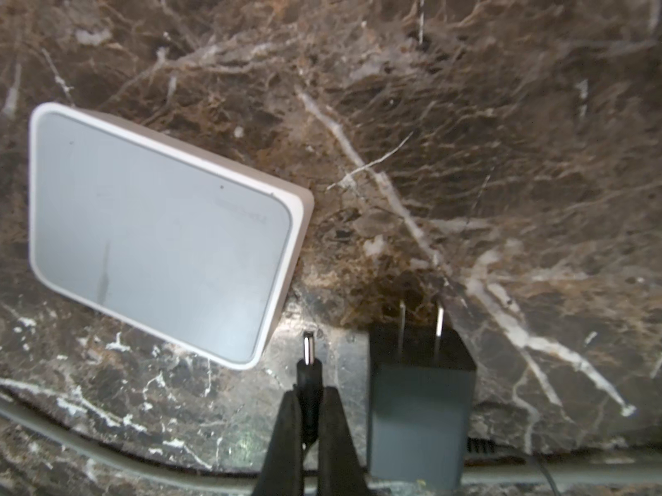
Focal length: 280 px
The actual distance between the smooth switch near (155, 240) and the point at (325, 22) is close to 3.7 inches.
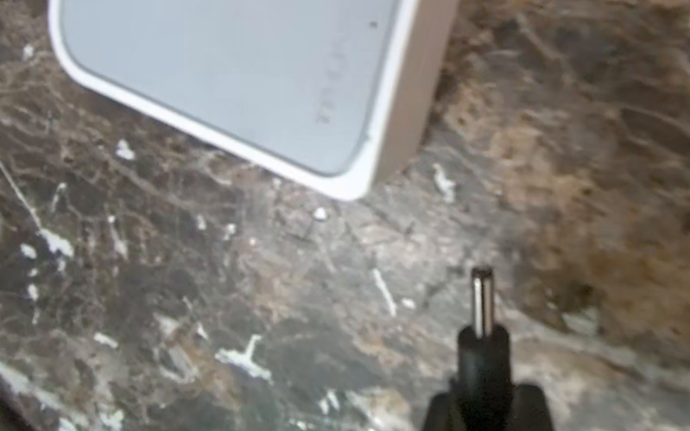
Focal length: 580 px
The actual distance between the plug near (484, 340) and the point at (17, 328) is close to 5.7 inches.
